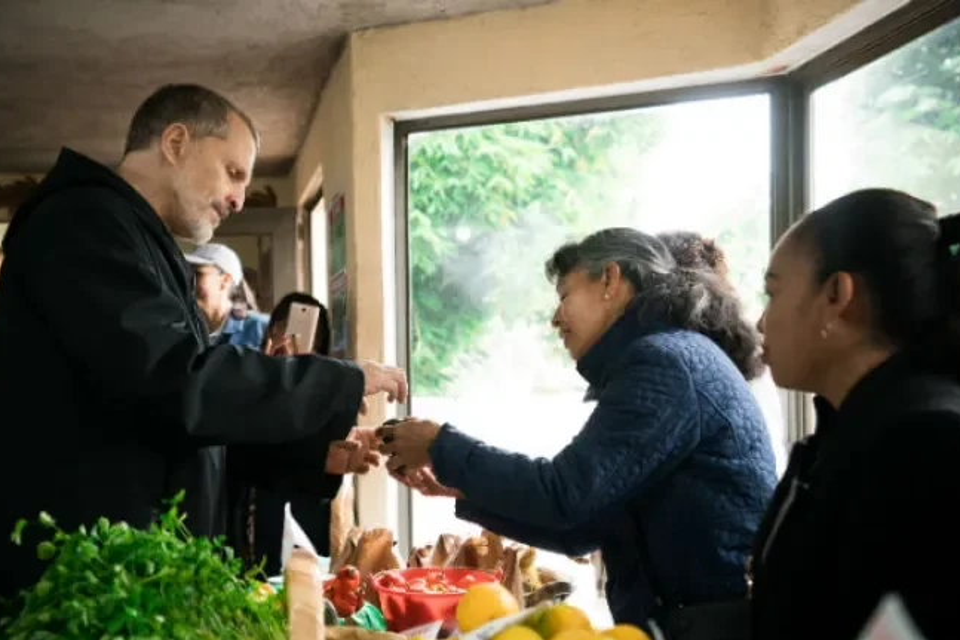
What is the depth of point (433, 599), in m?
1.78
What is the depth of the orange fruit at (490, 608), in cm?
122.4
